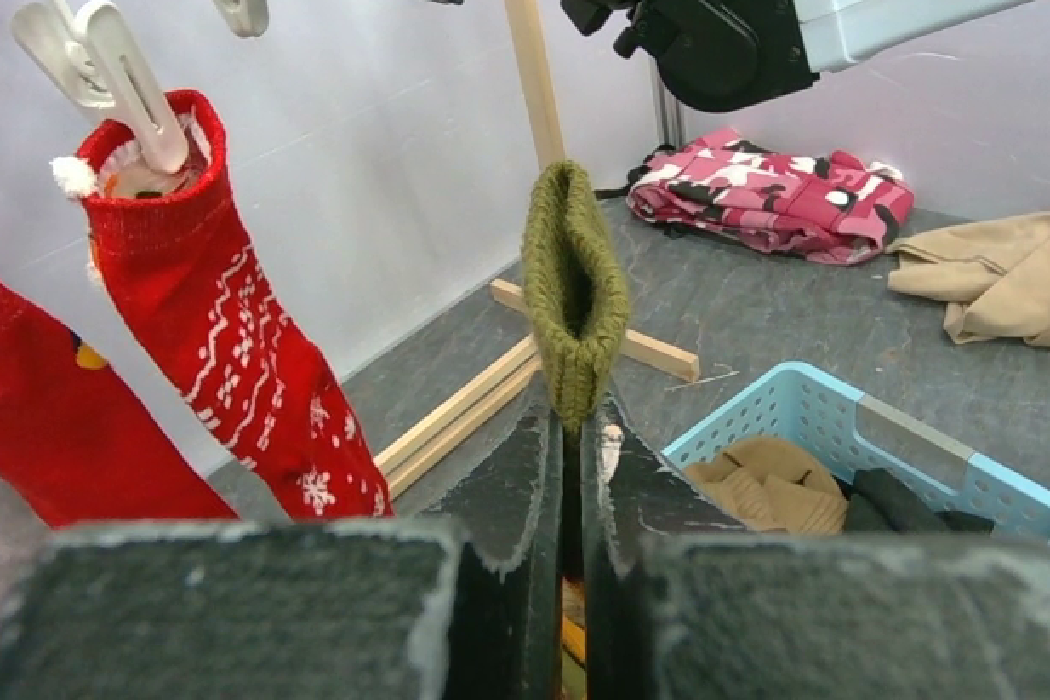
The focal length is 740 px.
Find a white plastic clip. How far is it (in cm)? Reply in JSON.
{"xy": [79, 45], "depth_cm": 19.5}
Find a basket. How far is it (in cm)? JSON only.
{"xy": [797, 406], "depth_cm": 55.2}
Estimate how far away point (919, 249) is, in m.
0.744
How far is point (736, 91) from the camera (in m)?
0.329
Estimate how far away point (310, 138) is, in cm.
69.3
